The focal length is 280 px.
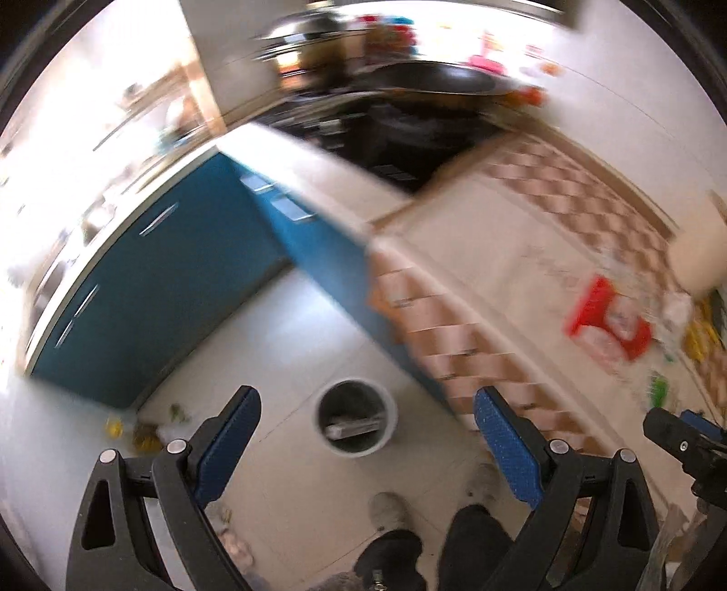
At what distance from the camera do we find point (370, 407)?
35.83 inches

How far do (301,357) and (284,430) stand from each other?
318 millimetres

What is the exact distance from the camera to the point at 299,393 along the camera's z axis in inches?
41.68

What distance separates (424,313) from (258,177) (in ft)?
1.837

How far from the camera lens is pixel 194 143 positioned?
668mm

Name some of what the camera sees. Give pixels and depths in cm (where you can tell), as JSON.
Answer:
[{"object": "bin", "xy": [357, 418]}, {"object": "checked cloth", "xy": [570, 198], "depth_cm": 39.5}]

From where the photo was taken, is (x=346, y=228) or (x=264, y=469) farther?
(x=264, y=469)

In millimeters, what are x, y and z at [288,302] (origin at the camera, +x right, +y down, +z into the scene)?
(-358, -25, 1261)

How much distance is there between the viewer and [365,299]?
0.698 metres

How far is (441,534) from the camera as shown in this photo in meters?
0.730

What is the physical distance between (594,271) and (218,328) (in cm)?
144.4

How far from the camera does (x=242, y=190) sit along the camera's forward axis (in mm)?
881

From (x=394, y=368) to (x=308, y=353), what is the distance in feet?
1.197

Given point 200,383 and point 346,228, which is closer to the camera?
point 346,228

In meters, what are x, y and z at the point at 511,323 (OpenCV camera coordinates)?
(0.184, 0.019, 0.308)

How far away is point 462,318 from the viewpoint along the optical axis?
0.337 m

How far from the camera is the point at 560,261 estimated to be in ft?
1.108
